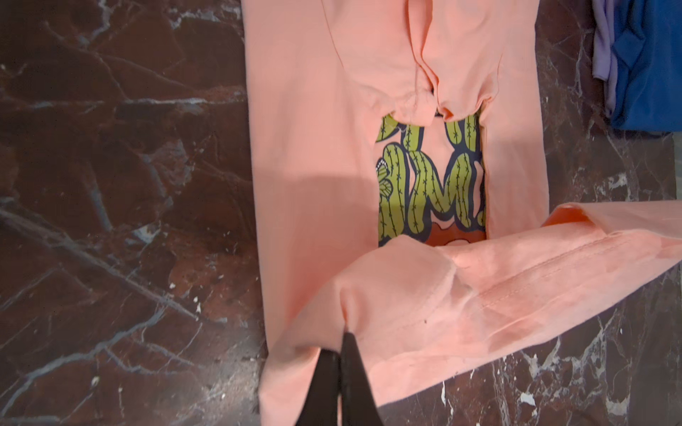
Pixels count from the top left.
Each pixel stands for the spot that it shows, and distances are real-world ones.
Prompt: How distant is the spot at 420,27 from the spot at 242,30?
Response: The estimated distance from the spot at 420,27 to the spot at 242,30 is 14.4 cm.

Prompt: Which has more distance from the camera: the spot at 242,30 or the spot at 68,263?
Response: Between the spot at 242,30 and the spot at 68,263, the one that lies farther from the camera is the spot at 242,30.

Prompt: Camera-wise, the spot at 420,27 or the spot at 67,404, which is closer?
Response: Out of the spot at 420,27 and the spot at 67,404, closest to the camera is the spot at 67,404.

